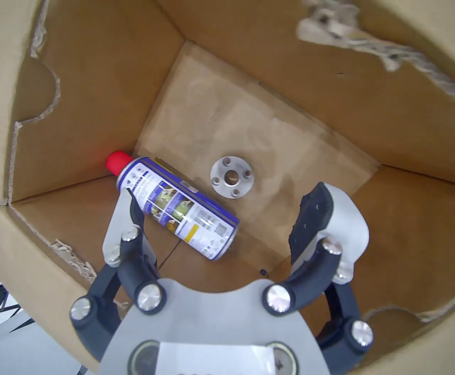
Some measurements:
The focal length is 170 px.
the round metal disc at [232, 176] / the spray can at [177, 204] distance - 0.077 meters
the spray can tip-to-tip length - 0.198 meters
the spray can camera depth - 0.203 meters
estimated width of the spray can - 0.060 meters
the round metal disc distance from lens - 0.224 meters
